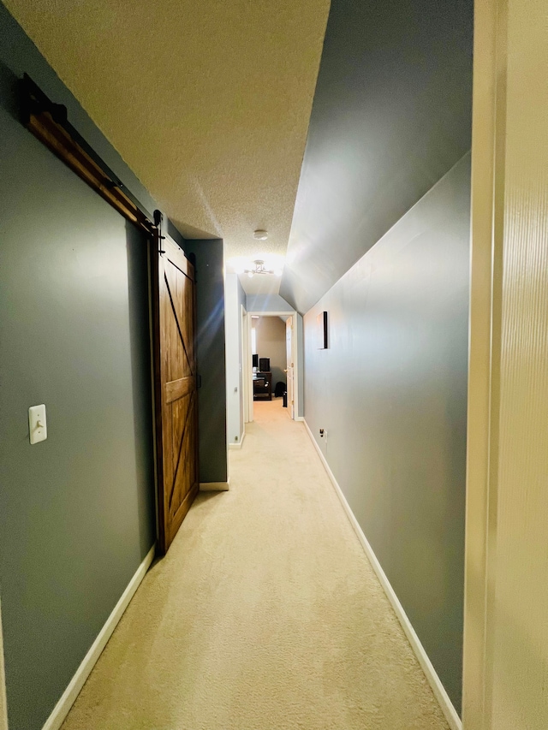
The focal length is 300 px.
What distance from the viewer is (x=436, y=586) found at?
1.17m

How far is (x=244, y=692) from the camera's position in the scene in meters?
1.18

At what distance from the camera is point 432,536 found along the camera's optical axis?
1.20 meters

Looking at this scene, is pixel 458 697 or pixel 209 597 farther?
pixel 209 597

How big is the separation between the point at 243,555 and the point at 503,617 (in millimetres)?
1852

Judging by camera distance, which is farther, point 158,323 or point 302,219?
point 302,219

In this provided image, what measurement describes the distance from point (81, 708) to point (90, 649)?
6.8 inches

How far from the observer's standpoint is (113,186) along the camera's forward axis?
1417 millimetres

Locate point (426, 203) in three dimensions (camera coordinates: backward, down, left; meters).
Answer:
(-1.24, -0.67, -0.63)

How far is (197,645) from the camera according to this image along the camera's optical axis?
1.37 m

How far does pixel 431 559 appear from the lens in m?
1.20

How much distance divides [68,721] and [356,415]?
6.65 feet

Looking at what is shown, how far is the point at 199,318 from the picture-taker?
2873mm

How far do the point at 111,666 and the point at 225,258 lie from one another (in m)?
3.22

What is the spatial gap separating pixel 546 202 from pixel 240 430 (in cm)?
419

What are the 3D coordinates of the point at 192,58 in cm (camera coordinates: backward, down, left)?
(-106, -108, 29)

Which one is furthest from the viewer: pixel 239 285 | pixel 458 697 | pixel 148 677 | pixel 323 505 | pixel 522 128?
pixel 239 285

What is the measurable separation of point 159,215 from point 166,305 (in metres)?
0.60

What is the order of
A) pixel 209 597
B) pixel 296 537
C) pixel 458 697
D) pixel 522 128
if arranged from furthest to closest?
pixel 296 537 → pixel 209 597 → pixel 458 697 → pixel 522 128

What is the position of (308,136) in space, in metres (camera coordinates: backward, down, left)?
(-1.45, -1.10, -0.17)

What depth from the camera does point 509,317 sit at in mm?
455

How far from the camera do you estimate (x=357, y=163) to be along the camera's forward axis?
4.58ft

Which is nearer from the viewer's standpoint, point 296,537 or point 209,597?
point 209,597
